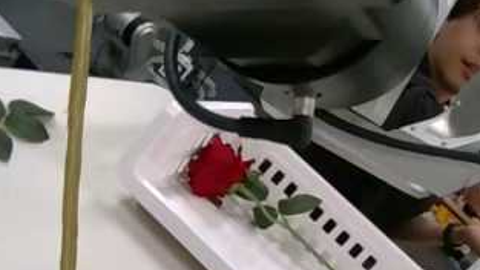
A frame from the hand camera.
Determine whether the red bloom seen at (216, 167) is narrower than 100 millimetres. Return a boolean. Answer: True
